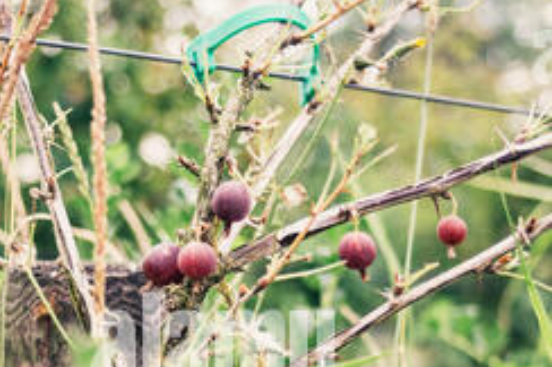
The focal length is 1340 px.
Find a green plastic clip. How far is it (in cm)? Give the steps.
Location: (243, 23)
Edge pixels: (188, 44), (317, 46)
Size in the image = sqrt((317 - 188)**2 + (46 - 44)**2) = 129 px
Real size ~ 5.8 cm
Depth = focal length * real size / size in the image = 1340 * 5.8 / 129 = 60.2 cm
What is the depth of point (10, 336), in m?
0.68
